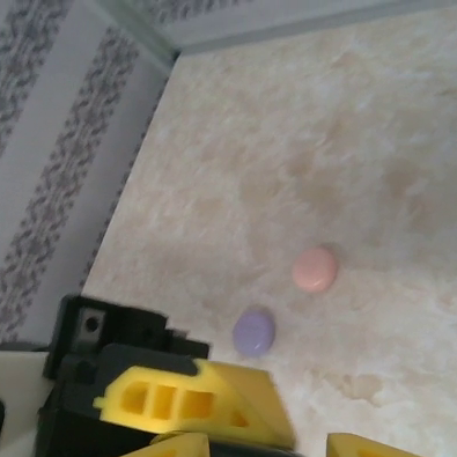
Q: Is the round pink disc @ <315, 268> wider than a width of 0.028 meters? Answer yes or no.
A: Yes
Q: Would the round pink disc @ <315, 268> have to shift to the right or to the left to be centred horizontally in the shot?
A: Left
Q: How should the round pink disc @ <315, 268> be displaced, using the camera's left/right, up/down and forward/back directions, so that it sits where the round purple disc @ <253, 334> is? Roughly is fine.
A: 0.06 meters to the left, 0.07 meters down, 0.02 meters forward
